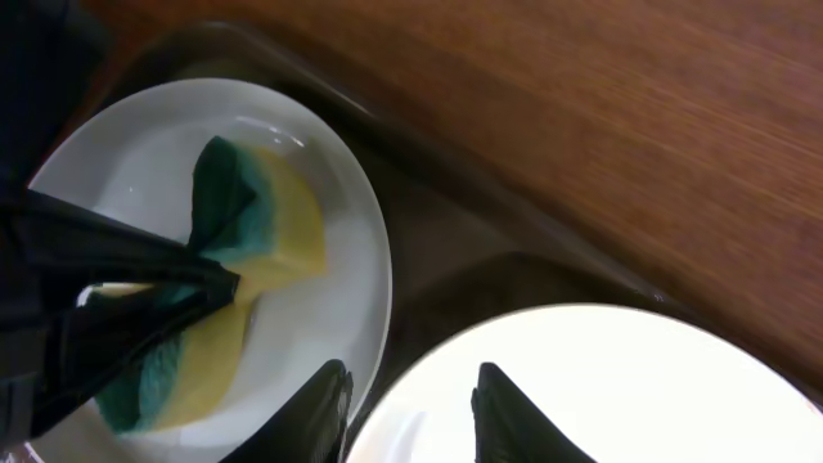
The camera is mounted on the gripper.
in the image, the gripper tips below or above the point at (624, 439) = above
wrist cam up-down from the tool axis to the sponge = up 10 millimeters
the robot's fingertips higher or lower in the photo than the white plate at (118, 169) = lower
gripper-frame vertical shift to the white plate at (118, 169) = up 11 millimeters
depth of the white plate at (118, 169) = 215 millimeters
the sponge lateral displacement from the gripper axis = left 60 millimeters
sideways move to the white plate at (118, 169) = left 151 millimeters
